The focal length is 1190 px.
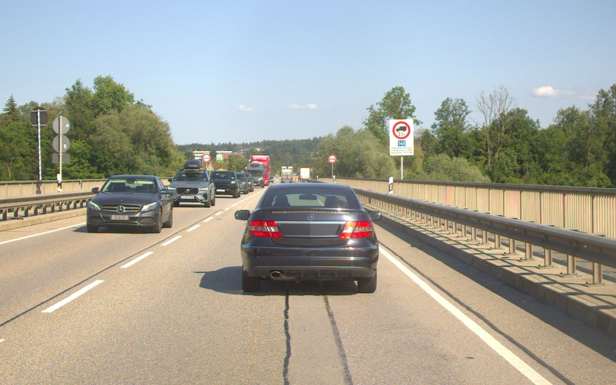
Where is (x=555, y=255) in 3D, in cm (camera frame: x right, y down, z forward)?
(342, 87, 1648)

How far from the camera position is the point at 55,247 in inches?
896

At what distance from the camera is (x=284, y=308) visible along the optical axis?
43.7ft

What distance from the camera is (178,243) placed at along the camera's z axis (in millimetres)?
24553

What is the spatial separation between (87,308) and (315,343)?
3418mm

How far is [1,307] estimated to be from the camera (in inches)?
517

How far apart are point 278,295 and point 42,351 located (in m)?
4.98

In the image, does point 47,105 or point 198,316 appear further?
point 47,105

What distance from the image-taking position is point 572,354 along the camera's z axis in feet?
33.2

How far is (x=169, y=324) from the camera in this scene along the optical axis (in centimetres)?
1183

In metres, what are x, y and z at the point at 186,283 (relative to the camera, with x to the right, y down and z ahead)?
(-1.65, 1.22, 16.18)

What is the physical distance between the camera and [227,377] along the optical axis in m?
8.87

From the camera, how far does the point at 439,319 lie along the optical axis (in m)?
12.4

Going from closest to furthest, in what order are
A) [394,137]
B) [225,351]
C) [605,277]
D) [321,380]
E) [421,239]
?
[321,380], [225,351], [605,277], [421,239], [394,137]

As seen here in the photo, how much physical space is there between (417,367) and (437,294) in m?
5.57

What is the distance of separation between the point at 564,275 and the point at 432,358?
19.9 ft

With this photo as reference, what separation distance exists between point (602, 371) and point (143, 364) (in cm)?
361

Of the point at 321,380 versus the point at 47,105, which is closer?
the point at 321,380

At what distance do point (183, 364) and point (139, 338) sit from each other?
1.47 meters

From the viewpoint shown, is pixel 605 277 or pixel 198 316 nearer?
pixel 198 316

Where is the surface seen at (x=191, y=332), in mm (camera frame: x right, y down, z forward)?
(-1098, 1308, 11208)

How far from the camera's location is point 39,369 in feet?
29.9

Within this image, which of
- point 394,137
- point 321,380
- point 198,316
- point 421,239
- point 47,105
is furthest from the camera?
point 394,137
